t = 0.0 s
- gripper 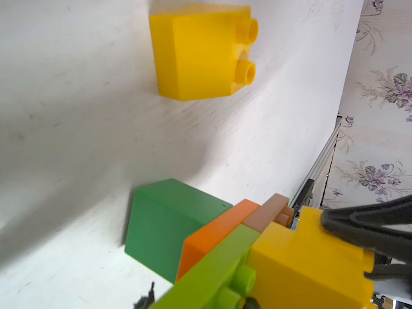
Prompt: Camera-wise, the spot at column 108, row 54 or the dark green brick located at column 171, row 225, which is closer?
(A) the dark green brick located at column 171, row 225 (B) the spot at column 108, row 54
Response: B

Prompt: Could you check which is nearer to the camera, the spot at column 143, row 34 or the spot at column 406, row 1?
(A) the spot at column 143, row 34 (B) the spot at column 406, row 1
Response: A

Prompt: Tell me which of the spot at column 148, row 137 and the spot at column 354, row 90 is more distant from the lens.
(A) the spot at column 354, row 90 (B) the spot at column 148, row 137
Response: A

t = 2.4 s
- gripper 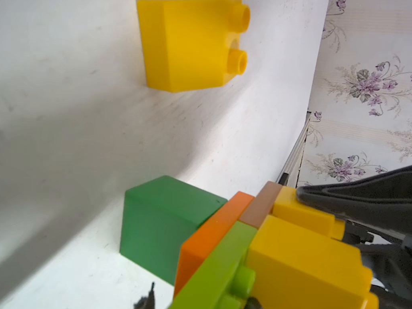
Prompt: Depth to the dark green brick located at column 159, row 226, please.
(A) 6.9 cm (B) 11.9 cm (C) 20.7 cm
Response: B

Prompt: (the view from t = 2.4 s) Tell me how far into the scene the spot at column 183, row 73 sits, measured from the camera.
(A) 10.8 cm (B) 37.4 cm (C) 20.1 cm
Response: A

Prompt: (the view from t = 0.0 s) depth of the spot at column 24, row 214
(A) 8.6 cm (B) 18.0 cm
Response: A

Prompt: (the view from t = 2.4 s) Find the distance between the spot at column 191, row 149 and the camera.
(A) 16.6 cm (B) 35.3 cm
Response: A

